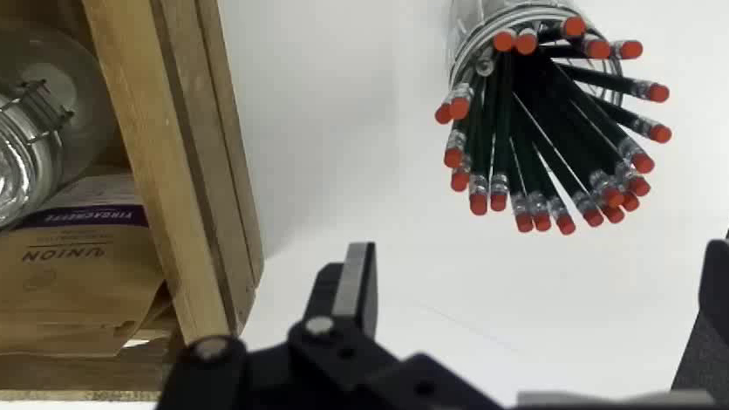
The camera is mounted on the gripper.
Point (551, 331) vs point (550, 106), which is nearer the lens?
Point (550, 106) is in front.
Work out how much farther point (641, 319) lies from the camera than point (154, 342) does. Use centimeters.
Something like 12.3 centimetres.
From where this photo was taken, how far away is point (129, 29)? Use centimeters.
27.6 centimetres, roughly.
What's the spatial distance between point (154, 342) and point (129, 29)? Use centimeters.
~21.2 centimetres
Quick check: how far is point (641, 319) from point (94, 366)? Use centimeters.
Straight line: 44.0 centimetres.
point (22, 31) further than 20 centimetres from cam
yes
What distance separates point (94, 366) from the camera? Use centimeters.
The depth is 40.1 centimetres.
